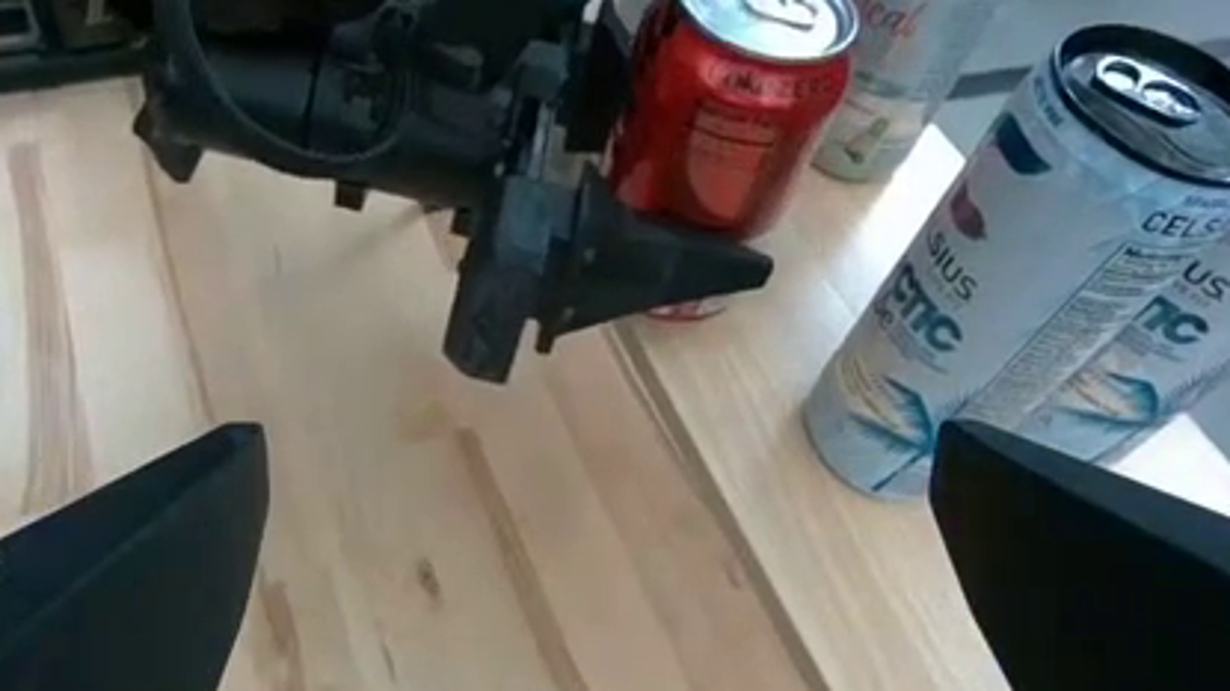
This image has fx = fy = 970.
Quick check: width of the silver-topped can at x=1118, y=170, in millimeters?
55 millimeters

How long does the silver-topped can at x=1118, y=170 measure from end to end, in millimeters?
159 millimeters

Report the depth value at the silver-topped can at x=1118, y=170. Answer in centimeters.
21 centimeters

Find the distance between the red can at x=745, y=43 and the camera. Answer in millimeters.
264 millimeters

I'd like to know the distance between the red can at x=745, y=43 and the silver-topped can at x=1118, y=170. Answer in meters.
0.10 meters

